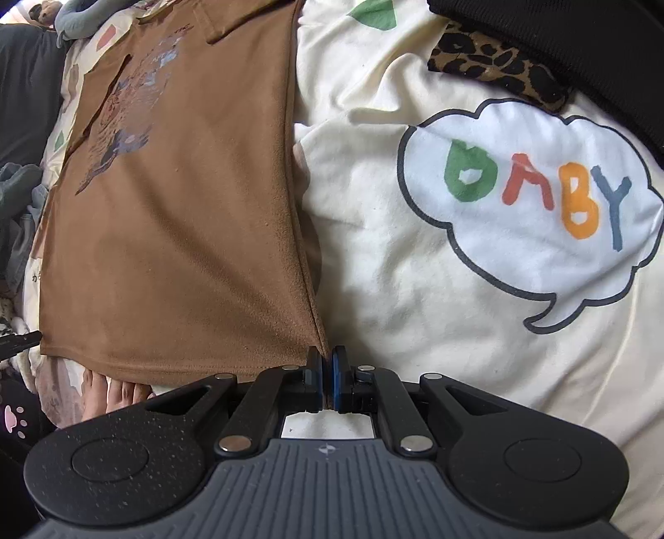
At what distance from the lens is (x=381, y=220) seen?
6.77 inches

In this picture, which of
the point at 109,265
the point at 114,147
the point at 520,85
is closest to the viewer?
the point at 520,85

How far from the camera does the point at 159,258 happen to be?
226 mm

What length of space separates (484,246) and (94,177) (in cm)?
47.1

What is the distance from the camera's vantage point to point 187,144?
9.69 inches

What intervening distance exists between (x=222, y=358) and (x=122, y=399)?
0.201 m

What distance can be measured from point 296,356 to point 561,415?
6.13 inches

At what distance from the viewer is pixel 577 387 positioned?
0.406 feet

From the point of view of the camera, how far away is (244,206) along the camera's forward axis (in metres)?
0.202

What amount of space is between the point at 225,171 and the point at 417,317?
17.3cm

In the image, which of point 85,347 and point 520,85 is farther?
point 85,347

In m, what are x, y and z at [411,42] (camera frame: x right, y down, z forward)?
(0.060, -0.177, 0.170)

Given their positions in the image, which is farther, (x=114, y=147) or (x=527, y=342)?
(x=114, y=147)

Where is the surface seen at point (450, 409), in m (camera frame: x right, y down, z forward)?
(0.030, 0.032, 0.070)

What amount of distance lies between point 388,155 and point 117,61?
25.23 inches

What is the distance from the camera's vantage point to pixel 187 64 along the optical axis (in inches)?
11.01

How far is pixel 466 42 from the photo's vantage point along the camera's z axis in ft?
0.497

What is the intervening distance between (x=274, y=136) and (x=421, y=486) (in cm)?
21.3

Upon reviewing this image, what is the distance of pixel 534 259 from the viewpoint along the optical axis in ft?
0.454

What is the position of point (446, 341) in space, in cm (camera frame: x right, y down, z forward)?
(6.3, 3.1, 15.8)

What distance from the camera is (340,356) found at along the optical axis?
0.120 meters

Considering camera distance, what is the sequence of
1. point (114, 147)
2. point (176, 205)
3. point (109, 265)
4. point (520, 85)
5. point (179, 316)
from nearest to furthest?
point (520, 85) < point (179, 316) < point (176, 205) < point (109, 265) < point (114, 147)

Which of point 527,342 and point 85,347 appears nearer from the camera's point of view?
point 527,342
